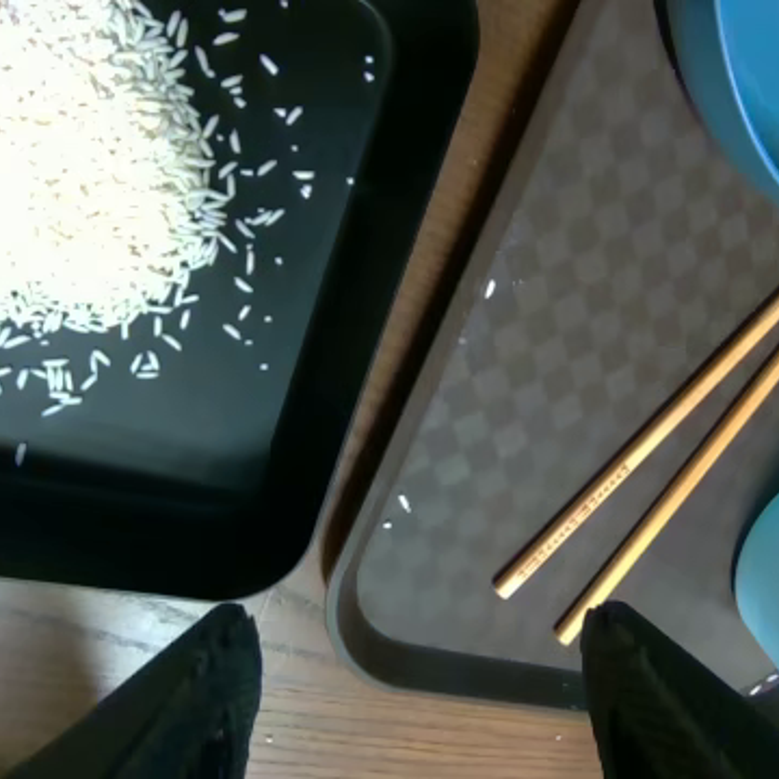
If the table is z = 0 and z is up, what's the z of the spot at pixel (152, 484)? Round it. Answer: It's 0 inches up.
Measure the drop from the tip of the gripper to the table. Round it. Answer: The tips are 6 inches up.
